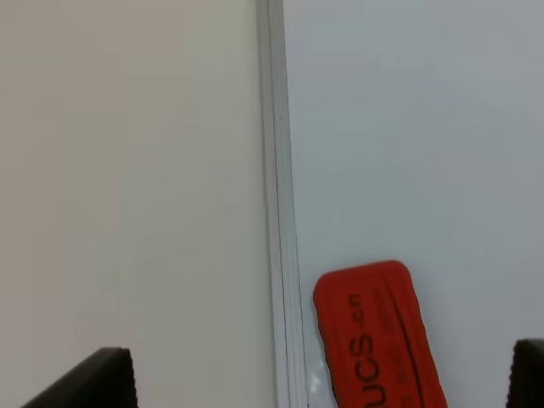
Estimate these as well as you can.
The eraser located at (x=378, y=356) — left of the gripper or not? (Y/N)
N
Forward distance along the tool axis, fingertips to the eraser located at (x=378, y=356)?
15.3cm
